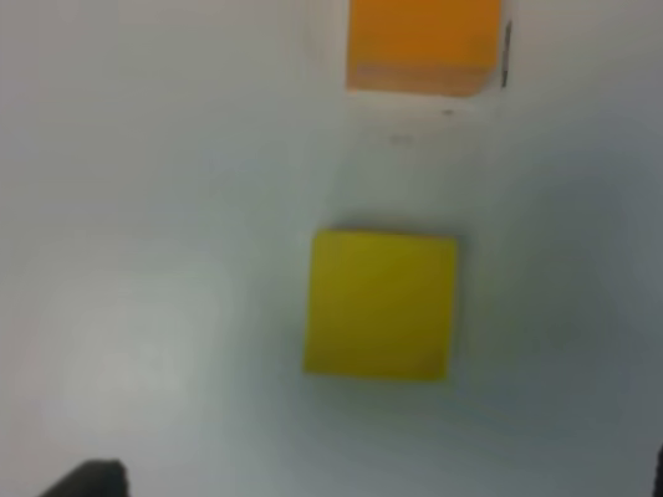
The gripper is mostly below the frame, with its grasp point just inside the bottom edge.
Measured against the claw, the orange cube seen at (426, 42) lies right.
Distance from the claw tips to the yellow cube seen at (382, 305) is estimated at 9 centimetres.
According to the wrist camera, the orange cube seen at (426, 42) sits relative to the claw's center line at 6 centimetres up.
